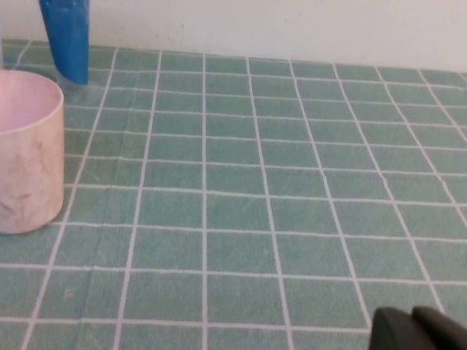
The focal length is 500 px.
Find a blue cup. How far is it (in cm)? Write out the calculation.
Location: (65, 16)
Opposite edges: (49, 42), (88, 42)
Span in the image = 88 - 49 = 39 px
Real span: about 3.3 cm
Distance = focal length * real span / span in the image = 500 * 3.3 / 39 = 42.3 cm
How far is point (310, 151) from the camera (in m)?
0.413
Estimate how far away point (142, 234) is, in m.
0.324
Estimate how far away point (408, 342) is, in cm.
9.4
